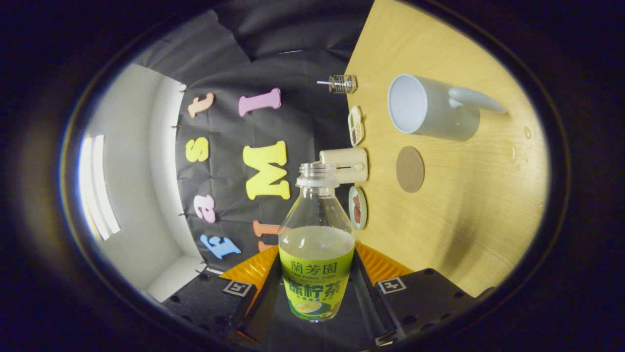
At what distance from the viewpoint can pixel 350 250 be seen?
0.100 m

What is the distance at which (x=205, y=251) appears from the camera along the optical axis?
1.010 metres

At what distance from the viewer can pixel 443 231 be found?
182 mm

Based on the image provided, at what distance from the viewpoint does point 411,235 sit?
28.4cm

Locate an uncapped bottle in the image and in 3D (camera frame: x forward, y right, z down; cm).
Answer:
(316,254), at (9.1, 0.0, 5.6)

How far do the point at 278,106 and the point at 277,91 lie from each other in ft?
0.407

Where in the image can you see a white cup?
[431,107]

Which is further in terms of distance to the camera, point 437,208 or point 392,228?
point 392,228

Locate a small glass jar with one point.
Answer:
(342, 84)

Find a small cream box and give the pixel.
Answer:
[347, 165]

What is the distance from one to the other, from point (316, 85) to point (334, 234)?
3.035 ft

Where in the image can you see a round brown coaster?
(410, 168)

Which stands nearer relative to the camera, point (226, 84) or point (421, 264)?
point (421, 264)

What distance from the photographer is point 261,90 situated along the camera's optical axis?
78.1 cm

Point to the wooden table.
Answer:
[468,206]

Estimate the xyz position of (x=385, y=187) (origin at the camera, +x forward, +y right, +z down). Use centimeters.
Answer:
(44.1, 20.6, 2.9)

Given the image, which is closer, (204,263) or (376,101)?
(376,101)

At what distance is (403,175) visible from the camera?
328 mm

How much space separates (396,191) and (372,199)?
0.183m

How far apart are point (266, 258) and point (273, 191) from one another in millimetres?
813

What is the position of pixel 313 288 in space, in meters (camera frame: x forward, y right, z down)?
(0.090, -0.003, 0.093)

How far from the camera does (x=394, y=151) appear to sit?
366 millimetres

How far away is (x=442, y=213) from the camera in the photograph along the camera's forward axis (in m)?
0.194
